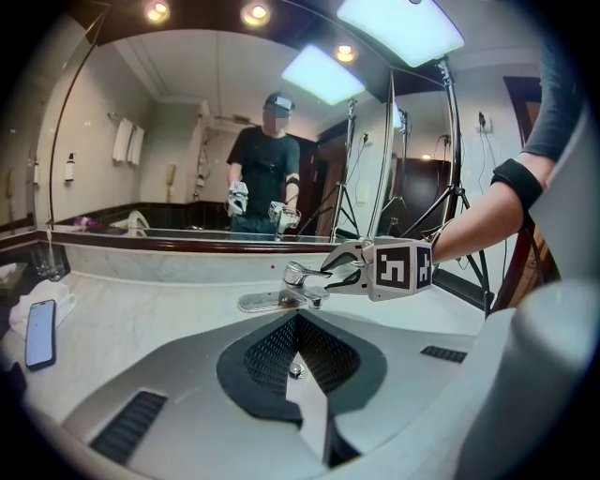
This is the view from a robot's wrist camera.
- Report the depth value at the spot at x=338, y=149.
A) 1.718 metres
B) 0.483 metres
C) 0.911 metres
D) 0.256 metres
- A)
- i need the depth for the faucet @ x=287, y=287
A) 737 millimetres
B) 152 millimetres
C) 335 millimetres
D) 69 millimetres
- C)
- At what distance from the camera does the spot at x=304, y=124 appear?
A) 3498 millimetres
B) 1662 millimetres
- B)
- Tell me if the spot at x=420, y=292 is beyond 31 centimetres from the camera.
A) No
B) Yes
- A)
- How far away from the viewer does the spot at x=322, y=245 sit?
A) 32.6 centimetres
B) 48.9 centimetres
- B)
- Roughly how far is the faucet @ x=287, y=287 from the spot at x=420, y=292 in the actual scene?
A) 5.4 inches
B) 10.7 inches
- B)
